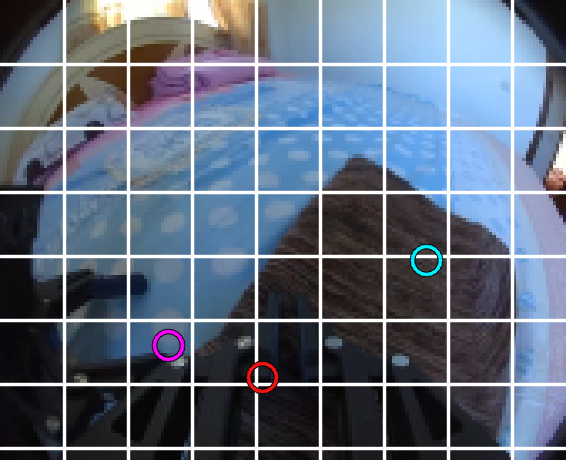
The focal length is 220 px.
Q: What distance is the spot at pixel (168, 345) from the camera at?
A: 12.9 centimeters
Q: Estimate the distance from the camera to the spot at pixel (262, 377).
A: 6.5 centimeters
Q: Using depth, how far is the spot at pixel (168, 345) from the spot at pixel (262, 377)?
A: 10.4 centimeters
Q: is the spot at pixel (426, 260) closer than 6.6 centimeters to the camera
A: no
